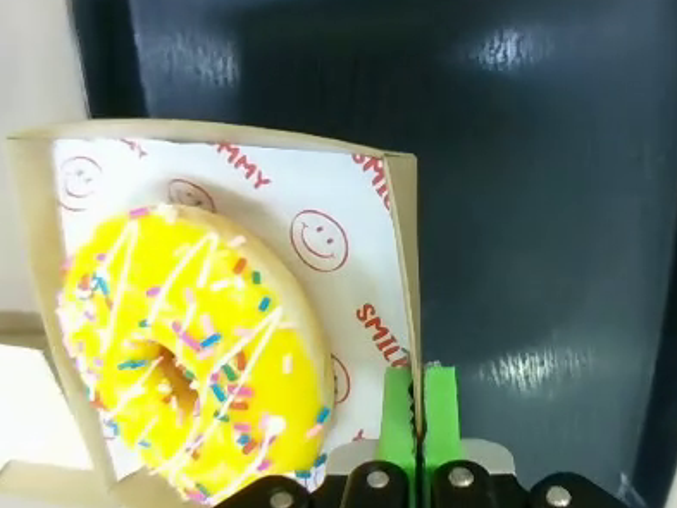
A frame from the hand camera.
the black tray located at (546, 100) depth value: 26 cm
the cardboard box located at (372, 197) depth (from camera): 14 cm
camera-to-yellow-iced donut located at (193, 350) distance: 16 cm
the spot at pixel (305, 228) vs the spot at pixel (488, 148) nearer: The spot at pixel (305, 228)
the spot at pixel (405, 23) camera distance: 25 cm
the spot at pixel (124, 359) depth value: 17 cm
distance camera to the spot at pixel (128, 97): 27 cm
